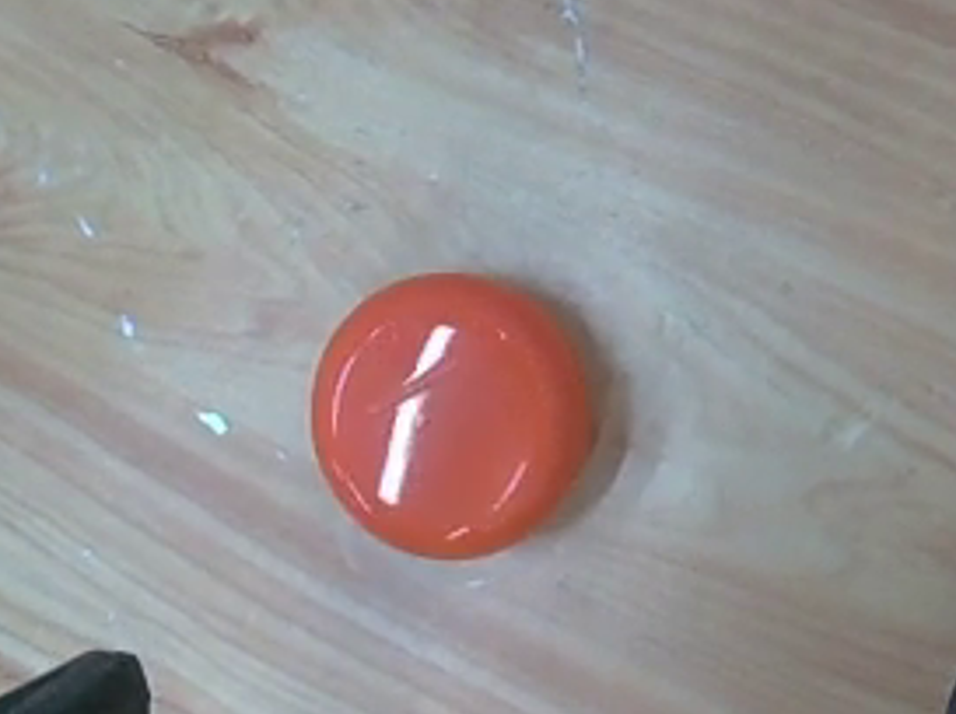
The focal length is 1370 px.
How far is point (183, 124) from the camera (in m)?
0.26
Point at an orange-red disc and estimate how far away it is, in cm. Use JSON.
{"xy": [453, 386], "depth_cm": 22.6}
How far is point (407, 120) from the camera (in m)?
0.25
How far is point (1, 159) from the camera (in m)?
0.27
